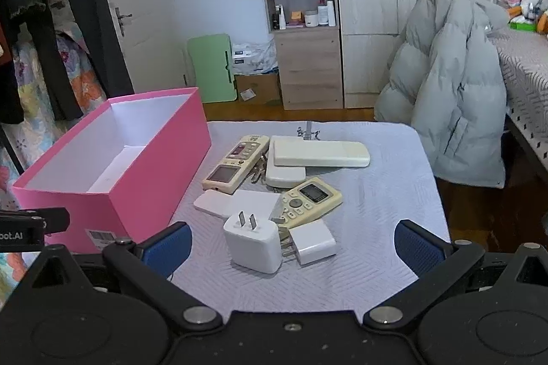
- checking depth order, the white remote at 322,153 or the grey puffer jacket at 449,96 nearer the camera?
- The white remote sits closer.
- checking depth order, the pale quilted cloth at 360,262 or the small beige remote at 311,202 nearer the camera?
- The pale quilted cloth sits closer.
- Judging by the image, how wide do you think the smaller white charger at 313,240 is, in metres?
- 0.042 metres
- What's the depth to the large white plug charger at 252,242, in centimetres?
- Roughly 29.2 centimetres from the viewpoint.
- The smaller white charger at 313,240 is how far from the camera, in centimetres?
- 31.8 centimetres from the camera.
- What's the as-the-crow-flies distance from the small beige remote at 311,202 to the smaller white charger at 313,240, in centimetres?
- Just about 7.0 centimetres.
